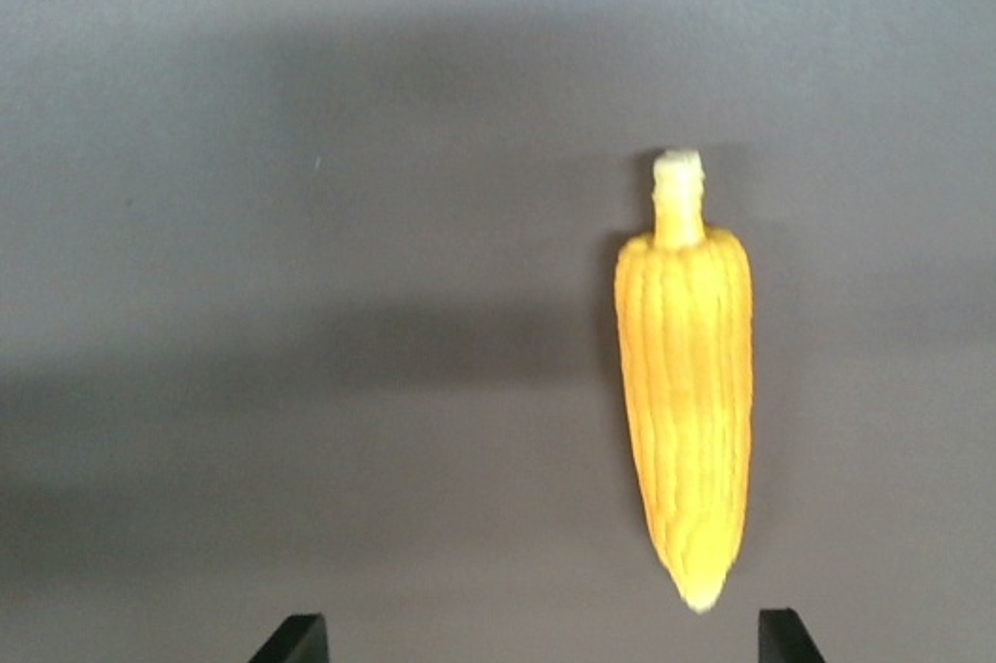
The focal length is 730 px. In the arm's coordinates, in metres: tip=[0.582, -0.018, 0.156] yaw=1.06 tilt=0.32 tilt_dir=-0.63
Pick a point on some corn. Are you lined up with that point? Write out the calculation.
Corn: at (685, 289)
Spot straight below the gripper: (578, 334)
Offset right in the picture ~ 0.041 m
Offset up in the picture ~ 0.032 m
Picture right, in the arm's axes = (cos(yaw), sin(yaw)) = (cos(1.06), sin(1.06)) = (0.489, 0.872)
Picture up, in the arm's axes = (-sin(yaw), cos(yaw)) = (-0.872, 0.489)
Move = offset right * picture right + offset up * picture up = 0.041 * (0.489, 0.872) + 0.032 * (-0.872, 0.489) = (-0.008, 0.051) m
Goal = tip + move = (0.582, -0.018) + (-0.008, 0.051) = (0.574, 0.033) m
Length of the move = sqrt((-0.008)**2 + 0.051**2) = 0.052 m
Lined up (within 0.02 m)? 0.052 >= 0.02, so no
